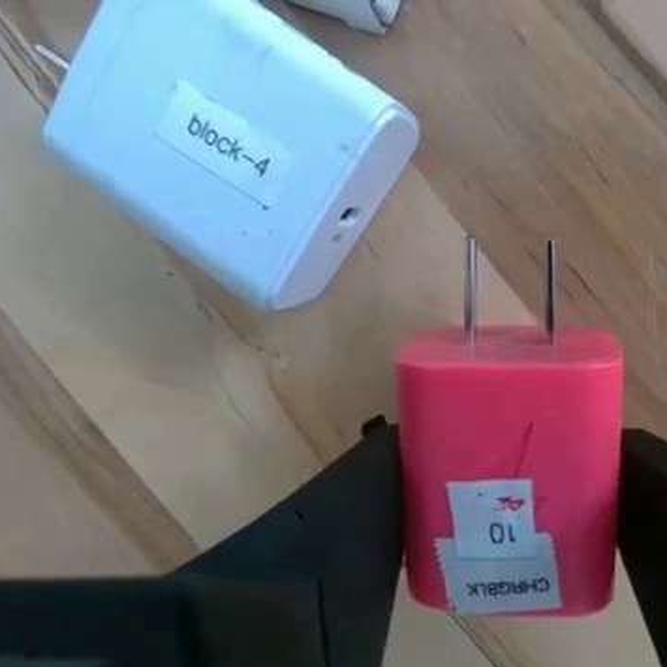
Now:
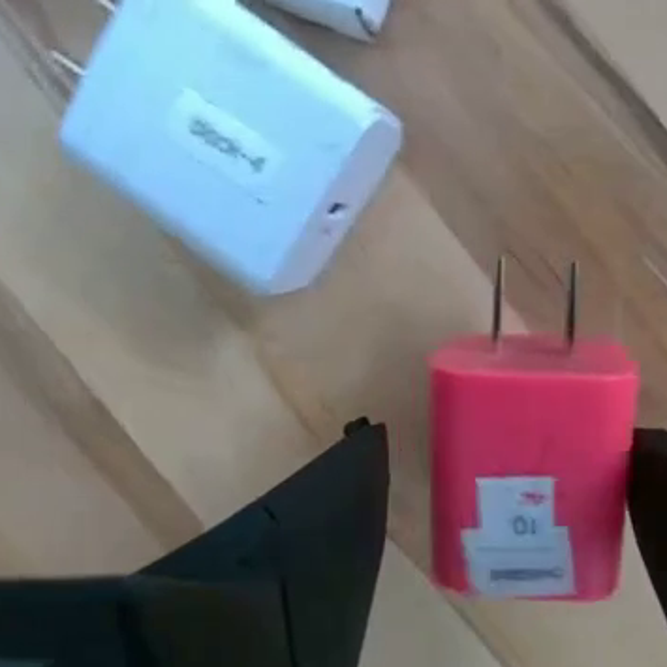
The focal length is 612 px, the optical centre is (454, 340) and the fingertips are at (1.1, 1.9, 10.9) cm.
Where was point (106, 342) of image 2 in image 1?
[100, 362]
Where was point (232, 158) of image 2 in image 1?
[233, 160]
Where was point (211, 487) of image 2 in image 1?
[210, 511]
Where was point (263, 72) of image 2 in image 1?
[267, 61]
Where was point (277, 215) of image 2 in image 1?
[283, 221]
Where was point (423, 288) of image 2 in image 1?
[440, 298]
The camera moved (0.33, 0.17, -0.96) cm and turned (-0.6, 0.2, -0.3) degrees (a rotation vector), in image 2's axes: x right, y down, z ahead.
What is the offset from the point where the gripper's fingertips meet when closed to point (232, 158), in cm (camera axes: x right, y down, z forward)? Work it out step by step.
In image 1: (233, 160)
Lens distortion: small
With the camera's turn undone = (233, 160) rotated by (0.6, -0.2, 0.3) degrees = (231, 152)
Parallax in y = 152 - 158 = -6 px, too small to triangulate
Estimated depth: about 9.5 cm
Right of the camera = (x - centre x) * depth / focal length = (232 - 454) * 9.5 / 612 = -3.4 cm
Down from the camera = (y - centre y) * depth / focal length = (158 - 340) * 9.5 / 612 = -2.8 cm
From the fingertips = (right, down, depth) - fingertips = (-3.4, -2.8, 9.5) - (1.1, 1.9, 10.9) = (-4.5, -4.7, -1.4) cm
Would closing now pinch that exact spot? no
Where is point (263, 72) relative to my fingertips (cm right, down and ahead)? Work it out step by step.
In image 1: (267, 61)
Lens distortion: small
With the camera's turn undone = (267, 61) rotated by (0.6, -0.2, 0.3) degrees = (265, 52)
Parallax in y = 52 - 72 = -20 px
Pixels from centre = 52 - 340 = -288 px
Depth = (focal length * move down - pixels from centre * move ahead) / parallax = (612 * 0.17 - (-288) * (-0.96)) / (-20) = (104.04 - 276.48) / (-20) = -172.44 / (-20) = 8.6 cm
Right of the camera = (x - centre x) * depth / focal length = (263 - 454) * 8.6 / 612 = -2.7 cm
Down from the camera = (y - centre y) * depth / focal length = (72 - 340) * 8.6 / 612 = -3.8 cm
From the fingertips = (right, down, depth) - fingertips = (-2.7, -3.8, 8.6) - (1.1, 1.9, 10.9) = (-3.8, -5.7, -2.3) cm
Would closing now pinch that exact spot? no
